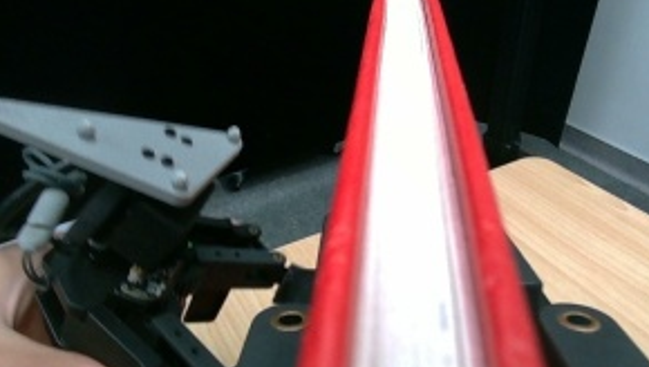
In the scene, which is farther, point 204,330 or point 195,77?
point 195,77

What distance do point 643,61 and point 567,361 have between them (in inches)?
65.82

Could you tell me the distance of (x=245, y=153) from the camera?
148.9 centimetres

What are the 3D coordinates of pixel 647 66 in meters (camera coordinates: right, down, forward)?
(0.967, -0.352, 1.392)

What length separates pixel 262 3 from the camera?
1266mm

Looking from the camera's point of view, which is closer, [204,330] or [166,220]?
[166,220]

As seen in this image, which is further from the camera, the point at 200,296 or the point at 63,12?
the point at 63,12

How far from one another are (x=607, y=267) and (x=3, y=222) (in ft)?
1.389

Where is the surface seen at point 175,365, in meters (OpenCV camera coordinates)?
(-0.055, 0.069, 0.183)

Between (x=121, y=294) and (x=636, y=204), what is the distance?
1.607 metres

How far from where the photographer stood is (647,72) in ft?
4.586

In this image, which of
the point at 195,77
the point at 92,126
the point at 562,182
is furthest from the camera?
the point at 195,77

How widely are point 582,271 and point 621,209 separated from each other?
0.372 ft

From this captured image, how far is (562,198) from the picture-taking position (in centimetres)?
48.6

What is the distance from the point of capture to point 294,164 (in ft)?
6.030

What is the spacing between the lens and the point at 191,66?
1.252 metres

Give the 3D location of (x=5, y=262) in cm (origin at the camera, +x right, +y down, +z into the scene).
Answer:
(-12.5, 3.2, 20.0)

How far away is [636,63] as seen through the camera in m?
1.423

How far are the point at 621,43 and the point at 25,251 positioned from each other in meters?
1.692

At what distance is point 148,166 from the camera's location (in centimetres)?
17.3

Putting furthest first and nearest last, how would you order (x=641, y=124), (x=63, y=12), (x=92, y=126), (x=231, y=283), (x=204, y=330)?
(x=641, y=124) > (x=63, y=12) > (x=204, y=330) > (x=231, y=283) > (x=92, y=126)

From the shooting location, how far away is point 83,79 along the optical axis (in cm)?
113.8

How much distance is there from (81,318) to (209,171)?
6.9 cm
